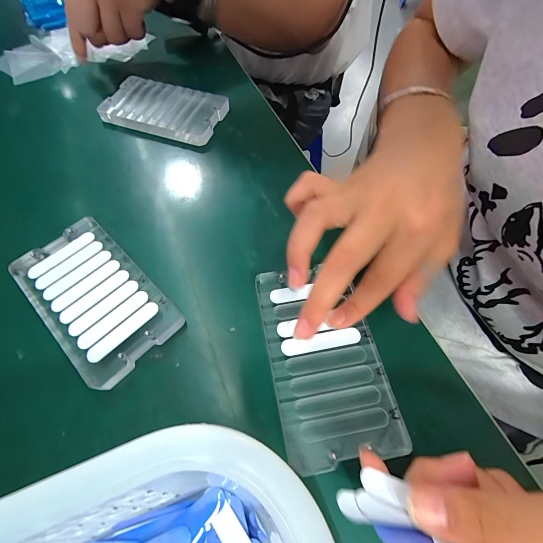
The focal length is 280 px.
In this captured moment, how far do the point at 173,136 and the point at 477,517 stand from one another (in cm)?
34.0

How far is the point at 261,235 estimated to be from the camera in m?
0.234

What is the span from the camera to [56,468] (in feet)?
0.509

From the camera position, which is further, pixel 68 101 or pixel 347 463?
pixel 68 101

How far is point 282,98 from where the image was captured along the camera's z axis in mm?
586

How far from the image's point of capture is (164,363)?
185 millimetres

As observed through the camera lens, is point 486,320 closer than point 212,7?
Yes

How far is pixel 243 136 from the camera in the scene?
0.295 m

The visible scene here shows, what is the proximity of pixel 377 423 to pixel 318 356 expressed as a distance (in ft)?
0.159

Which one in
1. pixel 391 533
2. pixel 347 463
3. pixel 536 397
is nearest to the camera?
pixel 391 533

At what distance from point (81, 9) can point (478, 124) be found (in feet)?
1.218

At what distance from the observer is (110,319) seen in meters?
0.186

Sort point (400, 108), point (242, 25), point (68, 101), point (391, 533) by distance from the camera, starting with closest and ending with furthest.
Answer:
point (391, 533) < point (400, 108) < point (68, 101) < point (242, 25)

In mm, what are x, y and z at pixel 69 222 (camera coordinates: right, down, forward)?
(-200, -49, 271)

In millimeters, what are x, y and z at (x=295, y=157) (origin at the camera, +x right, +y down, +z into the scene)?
(23, -111, 277)

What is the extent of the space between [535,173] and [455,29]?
0.155 m

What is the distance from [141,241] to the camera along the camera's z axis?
0.228 m

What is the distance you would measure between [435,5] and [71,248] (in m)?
0.357

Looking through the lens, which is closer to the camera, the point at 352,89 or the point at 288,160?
the point at 288,160

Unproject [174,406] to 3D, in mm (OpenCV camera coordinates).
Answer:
(-60, 84, 172)

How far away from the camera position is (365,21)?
1.737 ft

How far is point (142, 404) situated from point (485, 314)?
0.274 metres

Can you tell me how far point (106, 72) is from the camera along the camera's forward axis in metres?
0.332
